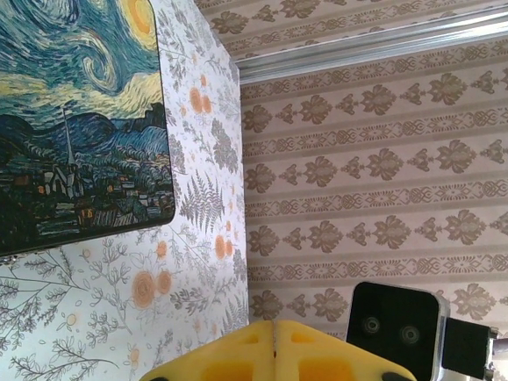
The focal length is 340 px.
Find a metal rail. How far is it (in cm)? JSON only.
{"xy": [378, 39], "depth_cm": 71.7}
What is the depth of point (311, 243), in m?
0.733
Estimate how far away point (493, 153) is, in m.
0.661
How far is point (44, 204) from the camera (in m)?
0.160
